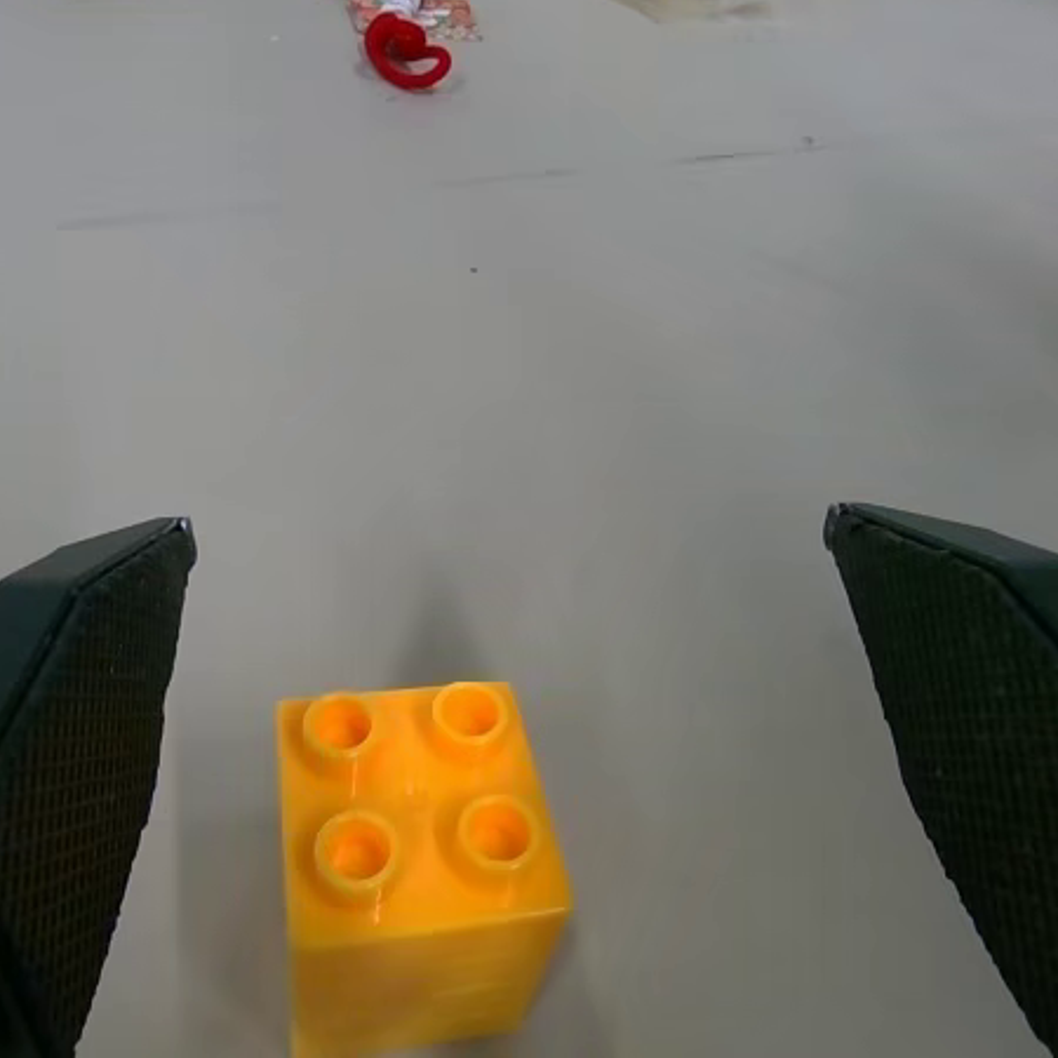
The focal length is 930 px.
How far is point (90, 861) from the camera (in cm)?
7.1
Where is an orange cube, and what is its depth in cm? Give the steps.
Position in the image: (414, 864)
Edges: (282, 875), (562, 863)
Apparent size = sqrt((562 - 282)^2 + (875 - 863)^2) = 280 px
Physical size ≈ 3.5 cm
Depth = focal length * physical size / apparent size = 930 * 3.5 / 280 = 11.6 cm
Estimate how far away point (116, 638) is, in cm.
7.8
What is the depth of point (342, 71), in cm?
42.0
